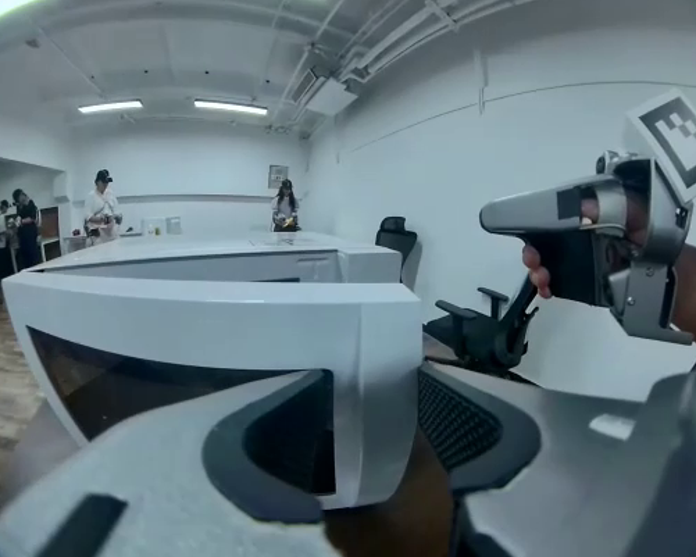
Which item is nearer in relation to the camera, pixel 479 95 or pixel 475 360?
pixel 475 360

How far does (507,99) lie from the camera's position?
1010 millimetres

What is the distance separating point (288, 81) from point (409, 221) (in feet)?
10.569

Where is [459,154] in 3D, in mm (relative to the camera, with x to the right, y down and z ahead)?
(953, -1075, 1503)

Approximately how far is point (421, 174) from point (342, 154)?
6.102 feet

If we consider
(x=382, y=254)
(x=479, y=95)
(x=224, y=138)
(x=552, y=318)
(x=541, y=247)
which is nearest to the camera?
(x=541, y=247)

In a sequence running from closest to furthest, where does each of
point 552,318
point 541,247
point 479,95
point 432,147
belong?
point 541,247
point 552,318
point 479,95
point 432,147

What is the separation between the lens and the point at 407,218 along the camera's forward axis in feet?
6.993

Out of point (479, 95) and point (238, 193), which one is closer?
point (479, 95)

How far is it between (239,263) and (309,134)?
18.035 feet

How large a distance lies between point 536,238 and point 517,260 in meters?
1.501

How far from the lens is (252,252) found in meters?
0.192

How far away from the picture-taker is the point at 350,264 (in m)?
0.226

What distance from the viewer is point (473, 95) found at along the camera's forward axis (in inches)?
48.79

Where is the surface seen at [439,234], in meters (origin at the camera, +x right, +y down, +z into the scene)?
(0.845, -0.410, 1.801)

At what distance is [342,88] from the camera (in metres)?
2.201

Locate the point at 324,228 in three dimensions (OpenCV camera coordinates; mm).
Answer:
(-462, -965, 3976)

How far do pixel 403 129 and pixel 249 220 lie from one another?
12.589ft

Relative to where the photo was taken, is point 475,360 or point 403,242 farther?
point 403,242

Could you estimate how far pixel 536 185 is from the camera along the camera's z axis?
101.2 centimetres

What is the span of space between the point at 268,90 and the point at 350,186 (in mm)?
2438

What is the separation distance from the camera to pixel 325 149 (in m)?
3.736

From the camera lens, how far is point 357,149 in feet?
9.213
